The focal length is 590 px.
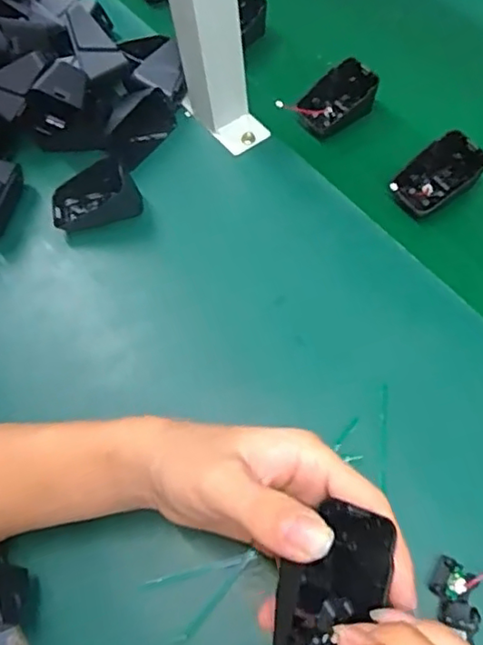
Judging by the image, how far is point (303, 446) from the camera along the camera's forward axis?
29.1 centimetres

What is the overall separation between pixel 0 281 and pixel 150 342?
0.438 ft

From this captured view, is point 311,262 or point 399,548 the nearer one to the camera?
point 399,548

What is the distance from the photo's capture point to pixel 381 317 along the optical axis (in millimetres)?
425

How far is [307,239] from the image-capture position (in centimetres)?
46.1

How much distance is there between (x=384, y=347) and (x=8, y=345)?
0.891 feet

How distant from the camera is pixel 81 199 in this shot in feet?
1.60

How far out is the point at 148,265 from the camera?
0.46 metres

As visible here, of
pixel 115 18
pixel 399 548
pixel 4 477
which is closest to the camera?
pixel 399 548

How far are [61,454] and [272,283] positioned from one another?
199 mm

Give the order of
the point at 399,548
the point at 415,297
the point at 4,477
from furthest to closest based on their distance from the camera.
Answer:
1. the point at 415,297
2. the point at 4,477
3. the point at 399,548

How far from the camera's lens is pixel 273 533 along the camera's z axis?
9.63 inches

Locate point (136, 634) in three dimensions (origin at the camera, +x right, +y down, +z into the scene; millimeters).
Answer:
(-59, 175, 354)

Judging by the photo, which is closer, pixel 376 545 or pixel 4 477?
pixel 376 545

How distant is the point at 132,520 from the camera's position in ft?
1.25

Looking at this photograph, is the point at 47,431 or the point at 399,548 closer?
the point at 399,548

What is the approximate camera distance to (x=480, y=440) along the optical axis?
390mm

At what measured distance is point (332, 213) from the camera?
469 mm

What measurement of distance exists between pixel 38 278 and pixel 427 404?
0.31m

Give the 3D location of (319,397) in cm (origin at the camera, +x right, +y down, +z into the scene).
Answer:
(5.4, 5.0, 40.9)

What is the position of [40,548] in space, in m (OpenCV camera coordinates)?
(-0.120, 0.133, 0.371)

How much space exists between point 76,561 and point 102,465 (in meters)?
0.08

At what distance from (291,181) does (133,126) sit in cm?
15.2
